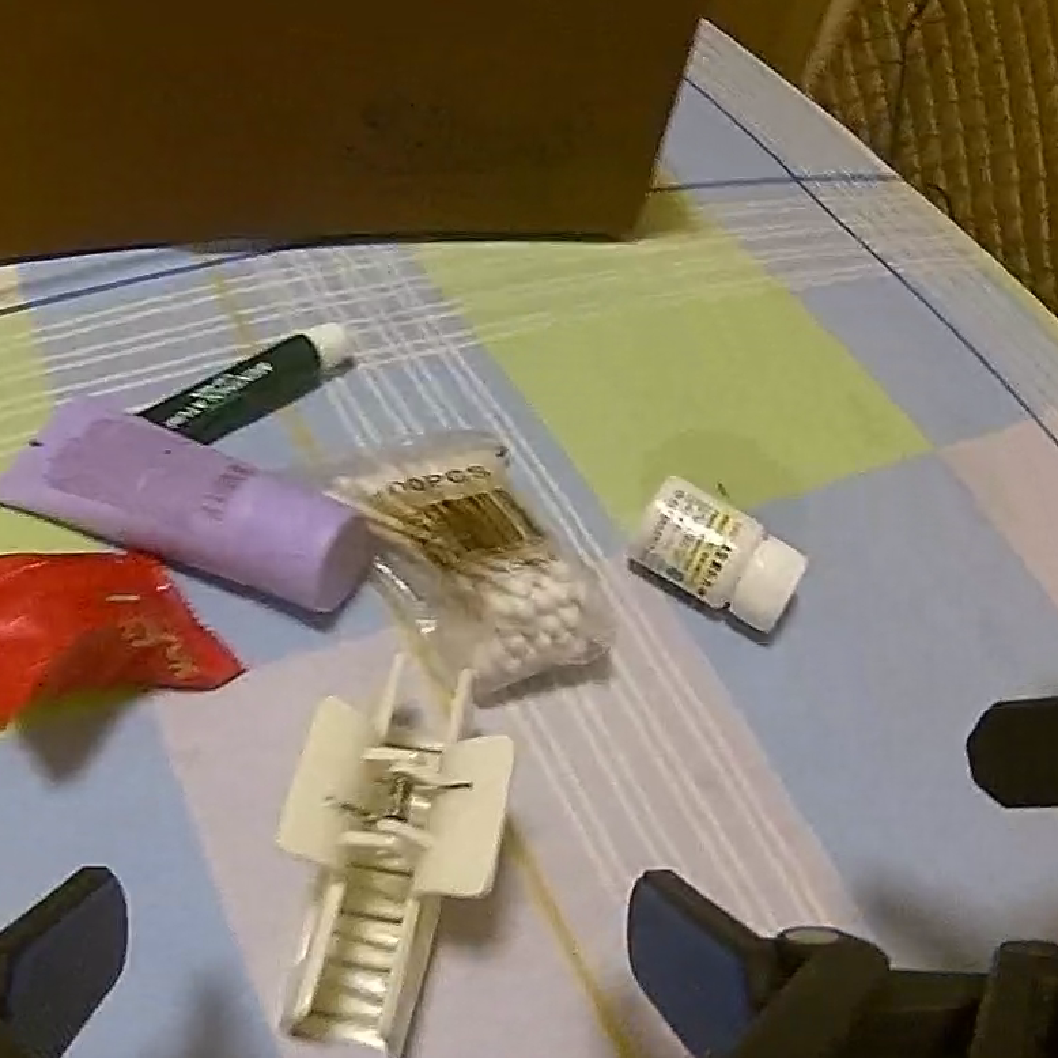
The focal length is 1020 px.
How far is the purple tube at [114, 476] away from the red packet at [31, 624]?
6.8 cm.
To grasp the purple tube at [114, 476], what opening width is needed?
3.2 cm.
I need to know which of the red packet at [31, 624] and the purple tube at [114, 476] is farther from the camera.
The purple tube.
